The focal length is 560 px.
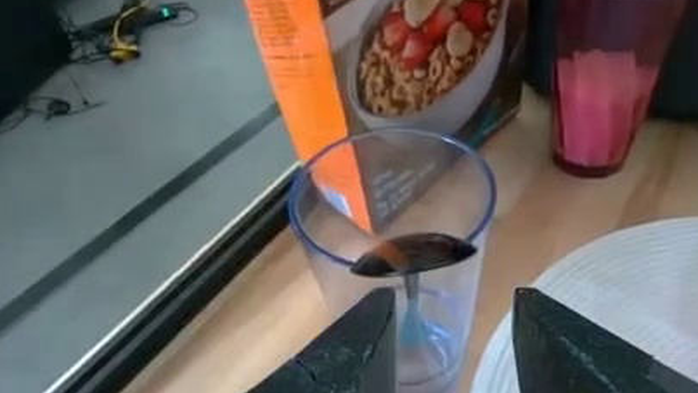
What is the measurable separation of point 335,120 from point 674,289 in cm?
24.6

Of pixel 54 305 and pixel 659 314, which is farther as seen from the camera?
pixel 54 305

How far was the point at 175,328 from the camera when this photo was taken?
0.38 m

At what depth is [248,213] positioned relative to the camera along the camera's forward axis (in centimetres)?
43.0

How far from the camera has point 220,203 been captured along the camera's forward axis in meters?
1.75

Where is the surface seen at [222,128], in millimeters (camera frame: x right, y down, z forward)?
(-440, -237, 2045)

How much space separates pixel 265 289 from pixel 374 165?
0.533ft

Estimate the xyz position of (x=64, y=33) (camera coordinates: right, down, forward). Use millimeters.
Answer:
(-1195, -689, 2516)

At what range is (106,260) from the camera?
164.0 cm

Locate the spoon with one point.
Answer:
[409,257]

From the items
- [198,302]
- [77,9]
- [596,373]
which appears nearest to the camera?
[596,373]

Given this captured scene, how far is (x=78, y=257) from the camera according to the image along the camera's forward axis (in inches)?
65.68

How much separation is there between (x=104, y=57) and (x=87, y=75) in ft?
0.43

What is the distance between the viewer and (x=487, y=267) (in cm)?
38.4

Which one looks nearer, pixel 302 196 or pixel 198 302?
pixel 302 196

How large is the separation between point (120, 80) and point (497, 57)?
2234 mm

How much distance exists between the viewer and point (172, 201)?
1.79 metres

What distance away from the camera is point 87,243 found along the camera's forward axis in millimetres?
1700
